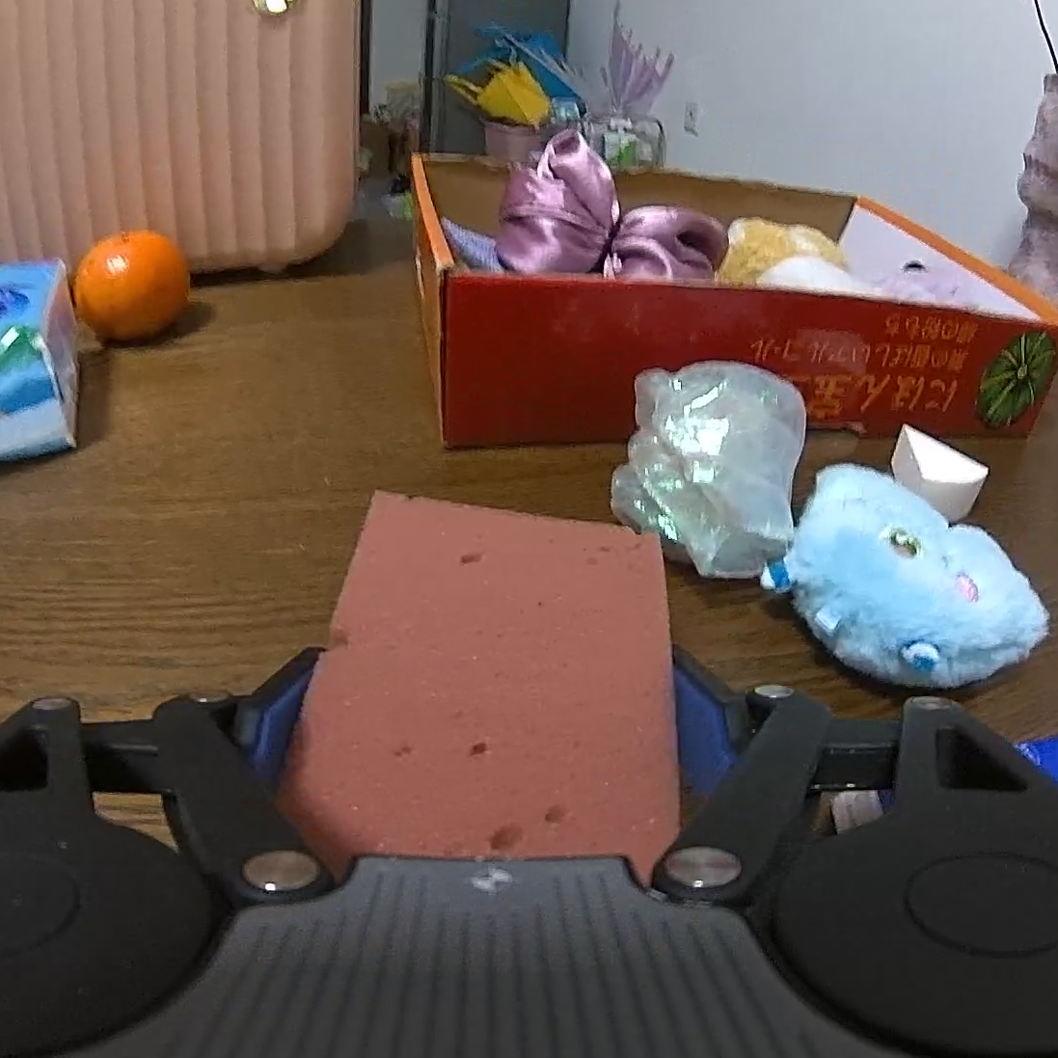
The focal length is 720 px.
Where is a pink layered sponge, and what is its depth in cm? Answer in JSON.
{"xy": [490, 706], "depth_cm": 12.4}
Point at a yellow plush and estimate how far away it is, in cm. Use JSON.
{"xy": [758, 245], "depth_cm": 36.7}
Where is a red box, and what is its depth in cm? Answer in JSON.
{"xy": [528, 358], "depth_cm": 25.5}
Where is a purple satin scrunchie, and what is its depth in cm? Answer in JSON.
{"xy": [559, 214], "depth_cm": 29.1}
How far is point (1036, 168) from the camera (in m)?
0.512
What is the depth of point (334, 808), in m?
0.106
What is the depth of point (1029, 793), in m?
0.060
